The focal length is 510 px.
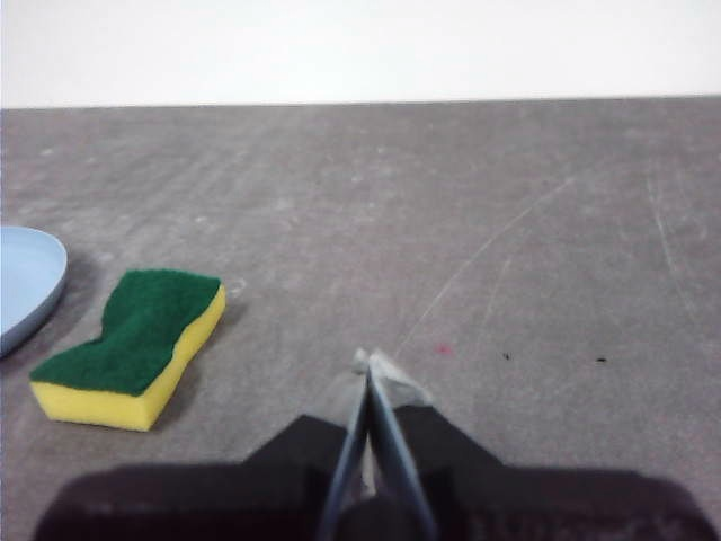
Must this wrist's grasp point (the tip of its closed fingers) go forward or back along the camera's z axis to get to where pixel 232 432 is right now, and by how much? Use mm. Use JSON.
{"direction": "forward", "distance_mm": 133}

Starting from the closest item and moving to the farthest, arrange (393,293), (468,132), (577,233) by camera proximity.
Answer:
(393,293) < (577,233) < (468,132)

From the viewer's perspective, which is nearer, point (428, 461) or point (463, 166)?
point (428, 461)

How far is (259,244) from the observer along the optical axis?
0.427m

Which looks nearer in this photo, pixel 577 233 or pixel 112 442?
pixel 112 442

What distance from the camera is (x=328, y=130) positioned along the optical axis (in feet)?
2.166

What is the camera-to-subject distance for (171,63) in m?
0.758

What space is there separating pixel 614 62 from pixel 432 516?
2.523ft

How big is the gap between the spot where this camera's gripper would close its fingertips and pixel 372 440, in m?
0.022

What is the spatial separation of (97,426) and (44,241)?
7.63 inches

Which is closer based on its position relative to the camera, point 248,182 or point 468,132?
point 248,182

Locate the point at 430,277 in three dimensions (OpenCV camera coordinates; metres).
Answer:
(0.045, 0.006, 0.373)

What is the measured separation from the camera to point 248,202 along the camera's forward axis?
0.493m

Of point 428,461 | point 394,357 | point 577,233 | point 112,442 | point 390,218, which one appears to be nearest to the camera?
point 428,461

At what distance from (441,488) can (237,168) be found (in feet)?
1.788

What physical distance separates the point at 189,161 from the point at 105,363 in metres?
0.373

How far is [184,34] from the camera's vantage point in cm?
73.3

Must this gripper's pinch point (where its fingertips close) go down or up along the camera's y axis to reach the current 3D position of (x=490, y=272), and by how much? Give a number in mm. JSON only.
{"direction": "up", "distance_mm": 24}

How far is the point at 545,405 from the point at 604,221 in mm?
219

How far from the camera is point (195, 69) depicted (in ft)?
2.489

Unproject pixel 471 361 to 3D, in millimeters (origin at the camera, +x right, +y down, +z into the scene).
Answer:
(60, 55, 300)

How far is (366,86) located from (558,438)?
2.008ft

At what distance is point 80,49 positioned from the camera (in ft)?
2.491

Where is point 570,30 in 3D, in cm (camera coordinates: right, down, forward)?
(26.6, -31.6, 67.6)

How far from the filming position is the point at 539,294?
350mm

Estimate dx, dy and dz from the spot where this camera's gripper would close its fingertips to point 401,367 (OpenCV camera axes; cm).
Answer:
(1.9, 3.2, 16.5)

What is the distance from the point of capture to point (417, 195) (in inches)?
19.23
